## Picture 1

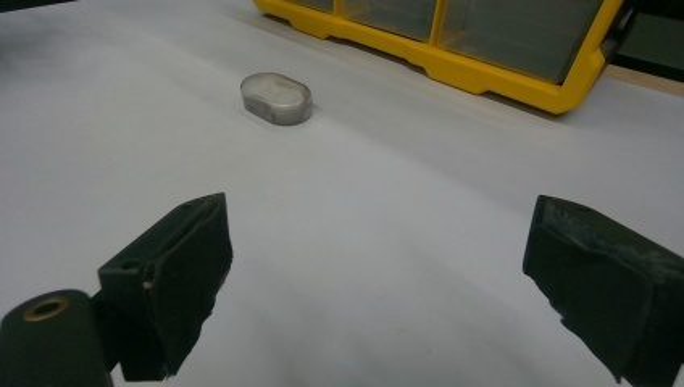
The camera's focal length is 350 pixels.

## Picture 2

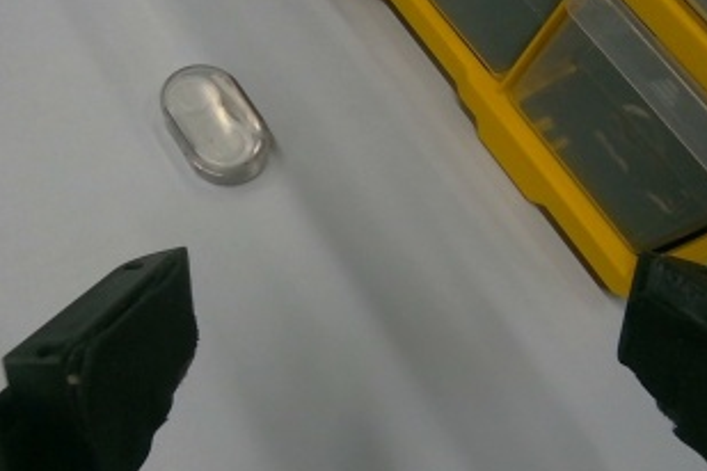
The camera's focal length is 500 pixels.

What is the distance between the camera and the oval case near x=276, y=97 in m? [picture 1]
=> 0.27 meters
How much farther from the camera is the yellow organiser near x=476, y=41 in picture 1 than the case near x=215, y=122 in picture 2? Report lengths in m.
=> 0.06 meters
